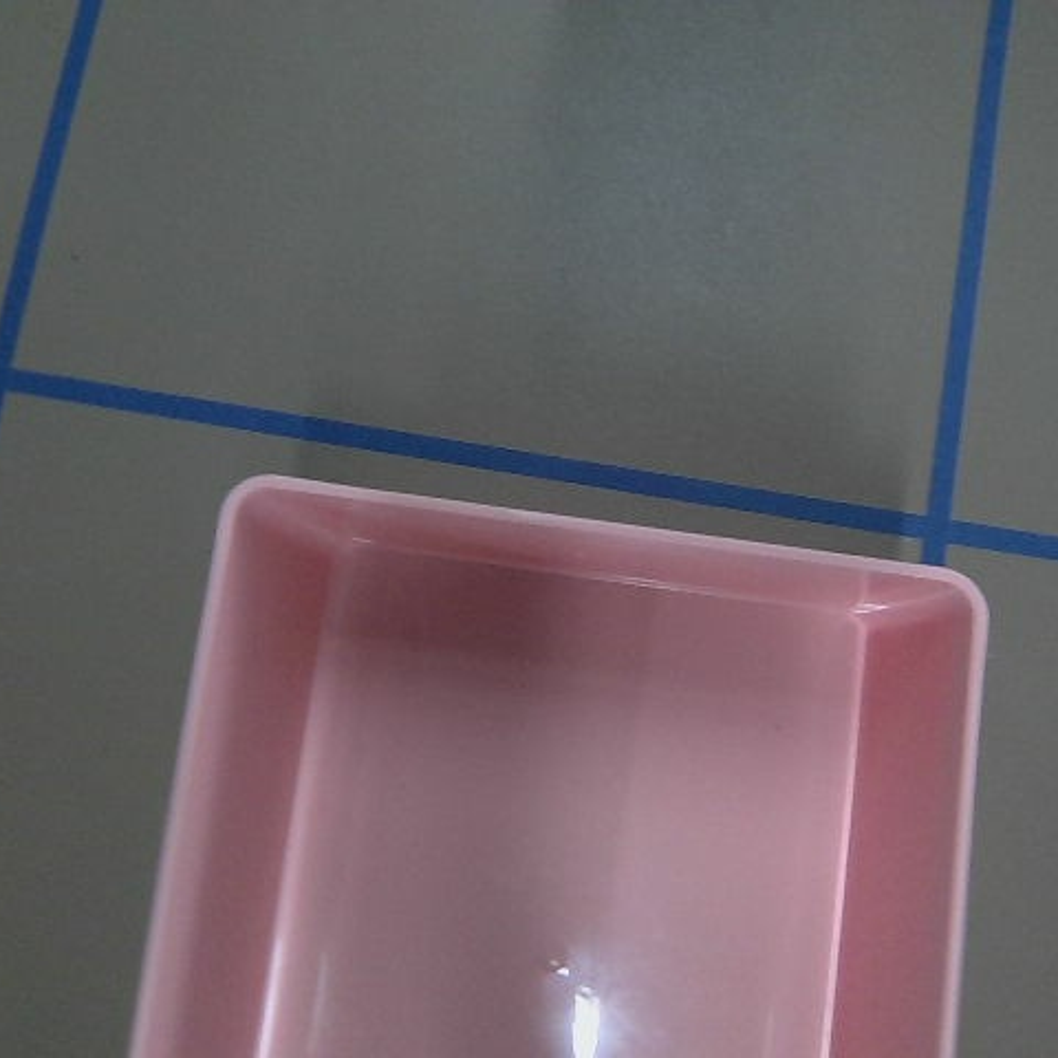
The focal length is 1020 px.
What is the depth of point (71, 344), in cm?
43.8
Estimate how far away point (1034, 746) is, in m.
0.421
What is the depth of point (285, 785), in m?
0.402
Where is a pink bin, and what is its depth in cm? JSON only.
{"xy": [543, 783], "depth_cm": 41.5}
